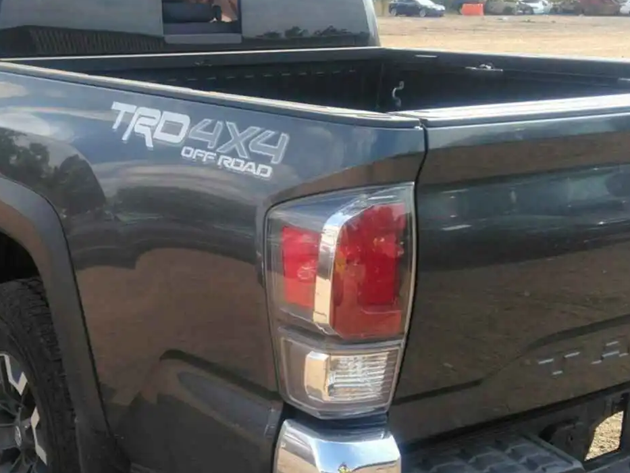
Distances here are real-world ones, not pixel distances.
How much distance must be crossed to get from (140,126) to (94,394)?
0.70m

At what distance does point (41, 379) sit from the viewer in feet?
8.31

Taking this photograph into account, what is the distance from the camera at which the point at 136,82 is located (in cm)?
226

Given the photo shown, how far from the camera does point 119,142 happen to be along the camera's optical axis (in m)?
2.21

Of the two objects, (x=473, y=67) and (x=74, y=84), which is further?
(x=473, y=67)

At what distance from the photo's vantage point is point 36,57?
3231mm

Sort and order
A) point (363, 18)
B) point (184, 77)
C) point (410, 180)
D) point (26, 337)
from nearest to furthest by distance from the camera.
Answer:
1. point (410, 180)
2. point (26, 337)
3. point (184, 77)
4. point (363, 18)

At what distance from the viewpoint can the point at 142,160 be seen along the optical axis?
214 cm

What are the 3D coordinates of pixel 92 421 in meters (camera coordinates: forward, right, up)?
(2.34, -0.57, -0.47)

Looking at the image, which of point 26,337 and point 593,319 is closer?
point 593,319

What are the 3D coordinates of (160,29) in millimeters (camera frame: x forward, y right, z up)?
(3559, -591, 793)

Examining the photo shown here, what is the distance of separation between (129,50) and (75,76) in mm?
1117

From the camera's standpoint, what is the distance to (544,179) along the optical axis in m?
1.98

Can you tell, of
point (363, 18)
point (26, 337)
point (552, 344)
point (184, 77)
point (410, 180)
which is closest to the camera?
point (410, 180)

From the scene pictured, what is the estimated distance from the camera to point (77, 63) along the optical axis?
3192 mm

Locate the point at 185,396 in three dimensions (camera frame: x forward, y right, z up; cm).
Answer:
(208, -29, -36)

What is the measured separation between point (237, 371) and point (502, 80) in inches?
80.5

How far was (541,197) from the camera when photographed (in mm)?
1982

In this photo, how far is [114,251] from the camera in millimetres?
2211

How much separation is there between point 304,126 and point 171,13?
1.97 meters

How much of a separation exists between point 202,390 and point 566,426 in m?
0.87

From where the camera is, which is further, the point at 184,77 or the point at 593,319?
the point at 184,77

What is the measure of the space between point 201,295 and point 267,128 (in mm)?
388
